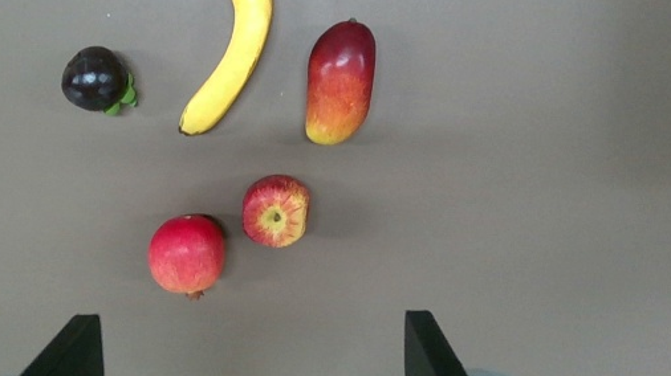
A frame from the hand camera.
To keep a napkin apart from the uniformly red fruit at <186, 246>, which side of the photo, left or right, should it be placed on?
right
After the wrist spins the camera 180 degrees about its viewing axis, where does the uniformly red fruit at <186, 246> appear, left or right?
right
